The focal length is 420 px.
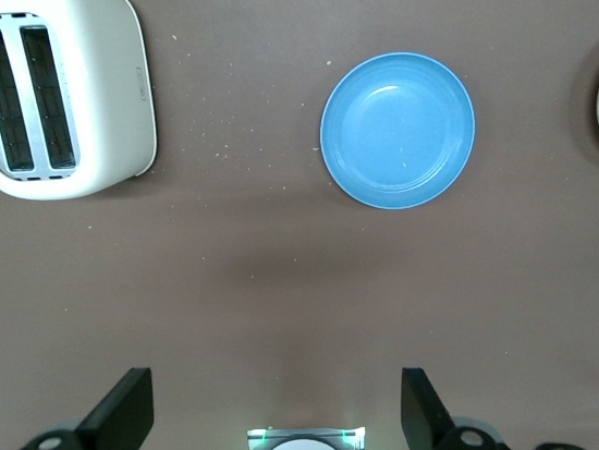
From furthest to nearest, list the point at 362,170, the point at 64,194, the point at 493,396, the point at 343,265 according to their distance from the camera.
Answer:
the point at 493,396 → the point at 343,265 → the point at 362,170 → the point at 64,194

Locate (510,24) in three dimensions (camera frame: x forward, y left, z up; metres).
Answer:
(0.516, -0.264, 0.251)

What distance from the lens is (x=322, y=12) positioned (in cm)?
51.5

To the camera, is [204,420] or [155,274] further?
[204,420]

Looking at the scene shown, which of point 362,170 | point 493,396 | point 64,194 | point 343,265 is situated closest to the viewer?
point 64,194

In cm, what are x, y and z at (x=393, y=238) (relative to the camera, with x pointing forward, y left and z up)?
(60.3, -13.5, -1.9)

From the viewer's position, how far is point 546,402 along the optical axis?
0.685 m

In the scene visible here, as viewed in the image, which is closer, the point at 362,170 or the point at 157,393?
the point at 362,170

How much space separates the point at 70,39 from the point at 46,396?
1.903 ft

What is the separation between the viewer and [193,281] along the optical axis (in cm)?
62.7

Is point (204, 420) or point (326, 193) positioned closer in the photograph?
point (326, 193)

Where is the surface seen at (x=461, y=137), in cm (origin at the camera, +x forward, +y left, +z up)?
(54.5, -21.2, 11.4)

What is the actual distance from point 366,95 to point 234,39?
18.1 cm

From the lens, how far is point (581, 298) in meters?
0.629

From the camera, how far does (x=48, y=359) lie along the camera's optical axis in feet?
2.196

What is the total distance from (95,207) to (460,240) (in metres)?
0.520

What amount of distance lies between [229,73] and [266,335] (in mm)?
383

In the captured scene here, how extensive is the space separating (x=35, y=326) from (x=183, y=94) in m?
0.427

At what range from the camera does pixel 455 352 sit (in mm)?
659

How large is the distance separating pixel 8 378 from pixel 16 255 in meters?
0.218

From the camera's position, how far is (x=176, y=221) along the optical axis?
1.964ft

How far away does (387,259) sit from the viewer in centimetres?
61.3

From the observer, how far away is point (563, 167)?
1.869 ft
